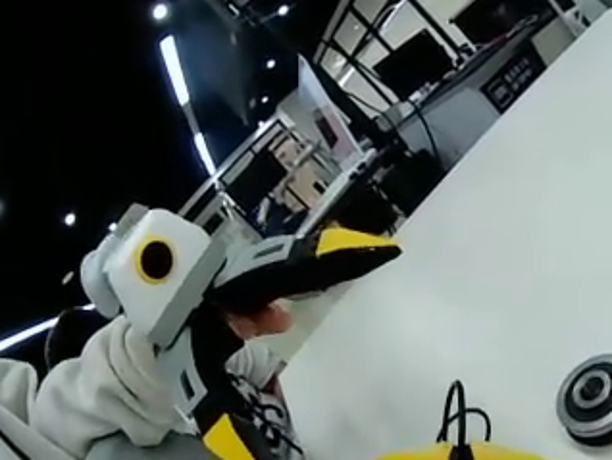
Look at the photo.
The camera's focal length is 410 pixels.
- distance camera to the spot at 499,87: 1.911 m
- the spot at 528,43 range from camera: 1.871 m
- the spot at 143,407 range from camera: 0.316 m
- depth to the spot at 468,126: 2.112 m
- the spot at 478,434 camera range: 0.199 m
